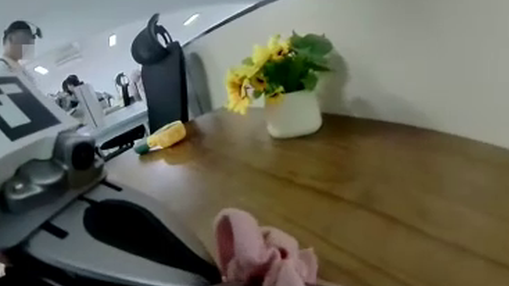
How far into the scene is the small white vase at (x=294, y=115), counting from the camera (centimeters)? about 34.8cm
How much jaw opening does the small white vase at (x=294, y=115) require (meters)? about 0.099m
